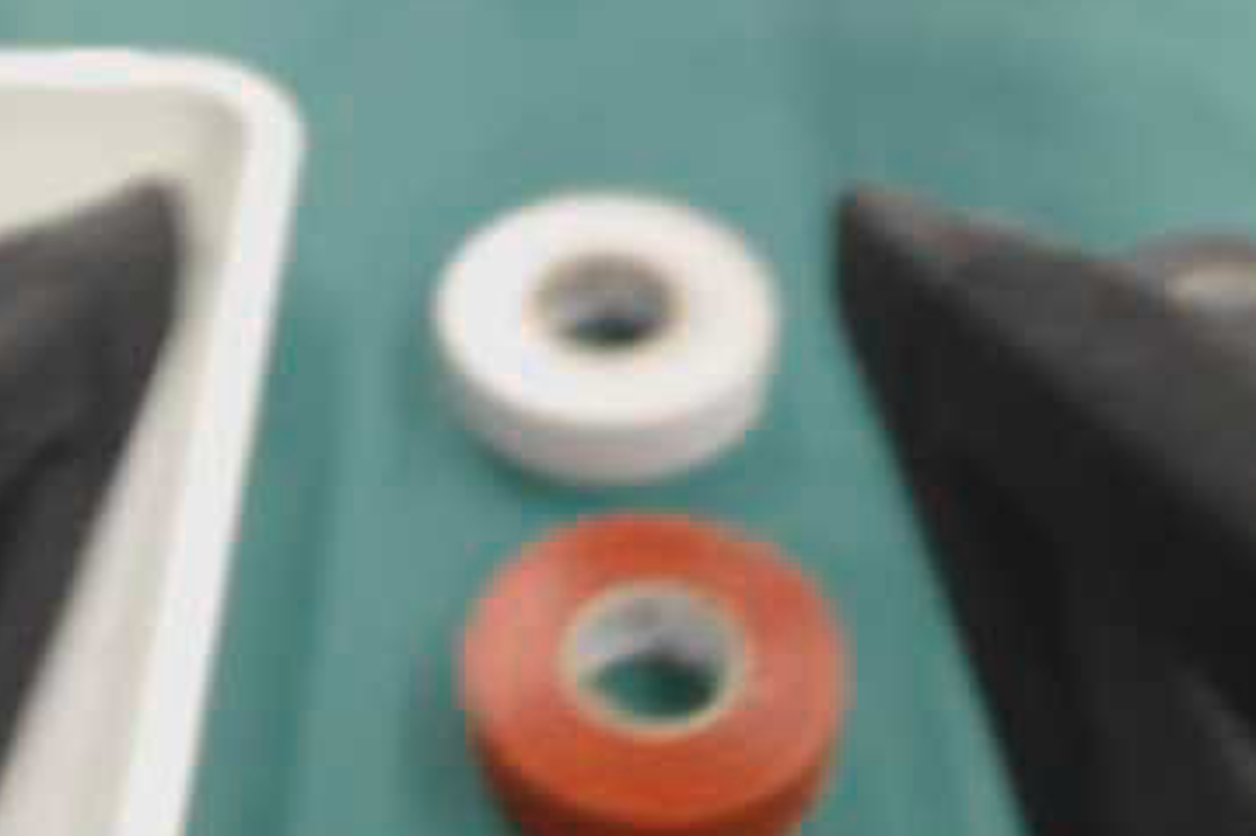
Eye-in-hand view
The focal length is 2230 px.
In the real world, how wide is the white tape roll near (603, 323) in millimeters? 75
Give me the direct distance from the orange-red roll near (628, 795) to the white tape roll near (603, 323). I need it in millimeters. 140
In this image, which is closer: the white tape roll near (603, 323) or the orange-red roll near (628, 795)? orange-red roll
